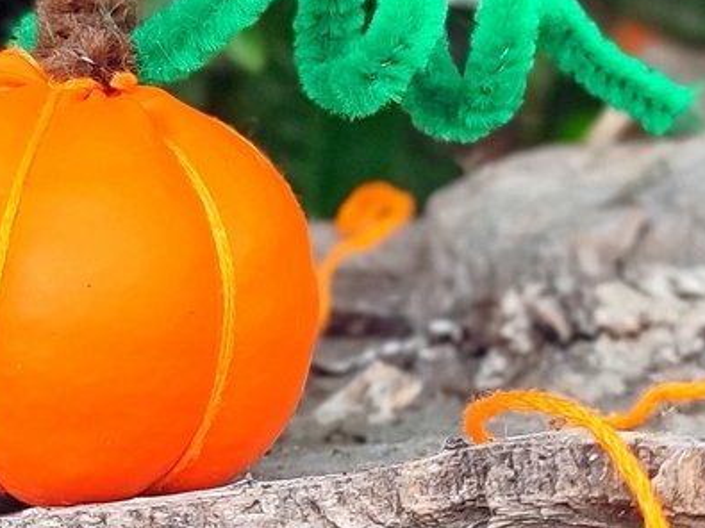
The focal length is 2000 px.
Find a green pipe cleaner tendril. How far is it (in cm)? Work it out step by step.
Pixel: (395, 31)
Opposite edges: (25, 20), (695, 90)
Size in pixels = √((695 − 25)² + (90 − 20)²) = 674 px
Physical size ≈ 7.5 cm
Distance = focal length × physical size ÷ size in pixels = 2000 × 7.5 ÷ 674 = 22.3 cm
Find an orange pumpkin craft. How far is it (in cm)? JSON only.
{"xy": [95, 206], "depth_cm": 21.1}
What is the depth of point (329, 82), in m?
0.225
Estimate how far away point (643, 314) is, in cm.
26.8
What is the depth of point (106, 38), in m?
0.225
